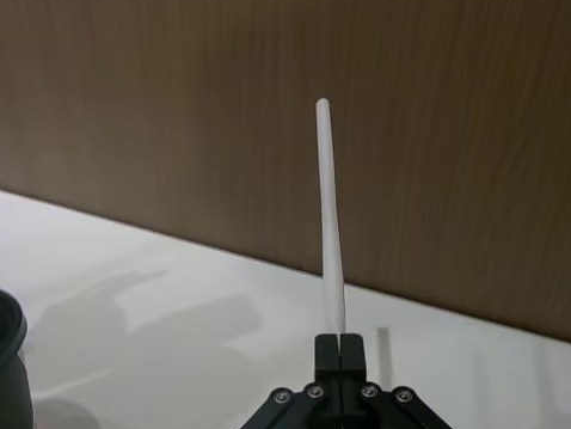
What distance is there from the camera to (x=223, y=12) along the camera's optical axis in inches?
14.97

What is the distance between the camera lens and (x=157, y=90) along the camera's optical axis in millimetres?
441

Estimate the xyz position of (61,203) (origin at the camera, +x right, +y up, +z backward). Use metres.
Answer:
(-0.265, 0.012, -0.568)

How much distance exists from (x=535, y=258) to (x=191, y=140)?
12.35 inches

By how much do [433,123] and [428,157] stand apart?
2.6 cm

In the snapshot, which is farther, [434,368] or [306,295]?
[306,295]

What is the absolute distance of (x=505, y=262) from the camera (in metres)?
0.36

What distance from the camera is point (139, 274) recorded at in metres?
0.45

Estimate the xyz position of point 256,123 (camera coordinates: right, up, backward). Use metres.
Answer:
(-0.025, 0.078, -0.411)

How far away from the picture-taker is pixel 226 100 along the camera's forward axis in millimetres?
413

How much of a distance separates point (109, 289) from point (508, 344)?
0.34 m

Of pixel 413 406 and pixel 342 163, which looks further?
pixel 342 163

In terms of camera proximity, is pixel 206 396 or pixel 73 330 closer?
pixel 206 396

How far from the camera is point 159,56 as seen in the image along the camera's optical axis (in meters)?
0.42

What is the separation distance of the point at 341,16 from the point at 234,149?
0.15m

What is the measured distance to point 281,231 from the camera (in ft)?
1.47

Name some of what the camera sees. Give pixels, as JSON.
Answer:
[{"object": "straw", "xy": [330, 206]}]

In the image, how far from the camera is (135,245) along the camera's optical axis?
1.605 ft
